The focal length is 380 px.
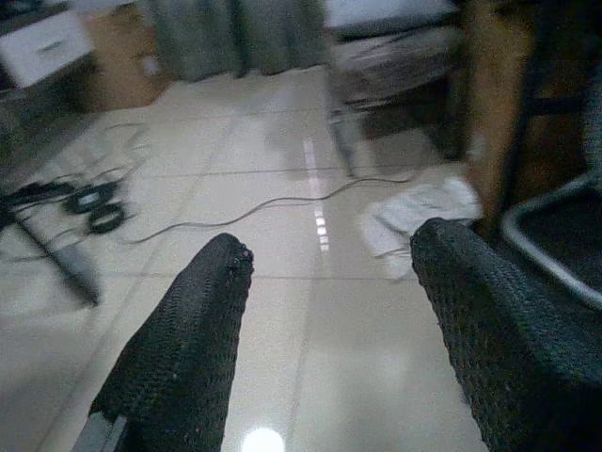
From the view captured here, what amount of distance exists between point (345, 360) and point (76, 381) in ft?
2.109

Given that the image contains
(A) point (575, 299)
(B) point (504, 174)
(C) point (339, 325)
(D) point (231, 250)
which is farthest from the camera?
(C) point (339, 325)

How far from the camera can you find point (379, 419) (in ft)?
2.467

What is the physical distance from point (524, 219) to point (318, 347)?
0.503 metres

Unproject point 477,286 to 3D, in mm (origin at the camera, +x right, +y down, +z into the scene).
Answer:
(32, 12, 72)

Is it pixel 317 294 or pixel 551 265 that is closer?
pixel 551 265

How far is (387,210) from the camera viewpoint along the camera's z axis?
3.554 ft

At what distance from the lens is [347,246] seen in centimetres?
108.9

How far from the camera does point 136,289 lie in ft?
3.613

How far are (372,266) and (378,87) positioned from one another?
0.512 meters

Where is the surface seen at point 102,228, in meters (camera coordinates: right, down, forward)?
(-0.708, 0.013, 1.331)

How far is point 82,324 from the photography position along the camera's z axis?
104.1 centimetres

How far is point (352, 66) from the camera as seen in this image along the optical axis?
42.39 inches

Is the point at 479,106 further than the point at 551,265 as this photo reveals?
Yes

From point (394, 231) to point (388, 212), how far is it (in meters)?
0.055

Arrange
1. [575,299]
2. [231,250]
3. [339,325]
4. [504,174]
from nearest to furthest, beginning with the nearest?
[231,250]
[575,299]
[504,174]
[339,325]

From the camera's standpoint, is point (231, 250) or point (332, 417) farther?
point (332, 417)

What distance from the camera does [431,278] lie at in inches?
3.69

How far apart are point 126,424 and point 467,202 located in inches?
39.34

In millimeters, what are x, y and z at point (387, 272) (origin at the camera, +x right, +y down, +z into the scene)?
(210, 125, 1001)

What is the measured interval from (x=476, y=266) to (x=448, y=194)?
1011 mm

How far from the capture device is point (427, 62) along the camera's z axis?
3.510 feet

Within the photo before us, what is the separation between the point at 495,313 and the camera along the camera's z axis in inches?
2.61
